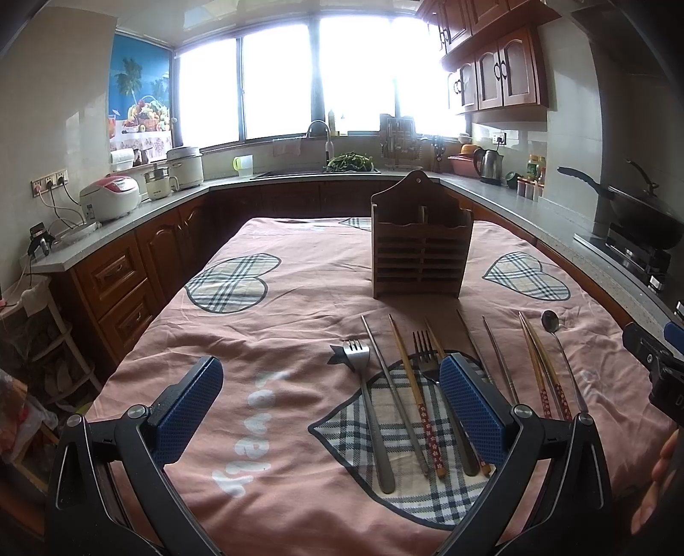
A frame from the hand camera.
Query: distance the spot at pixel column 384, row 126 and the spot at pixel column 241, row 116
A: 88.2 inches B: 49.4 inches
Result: B: 49.4 inches
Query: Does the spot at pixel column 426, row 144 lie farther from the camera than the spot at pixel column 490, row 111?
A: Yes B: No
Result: A: Yes
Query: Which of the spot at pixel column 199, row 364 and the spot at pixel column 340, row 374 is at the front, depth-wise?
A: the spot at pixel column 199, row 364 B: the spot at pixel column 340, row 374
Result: A: the spot at pixel column 199, row 364
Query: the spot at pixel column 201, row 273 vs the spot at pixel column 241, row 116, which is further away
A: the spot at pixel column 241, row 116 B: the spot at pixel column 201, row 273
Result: A: the spot at pixel column 241, row 116
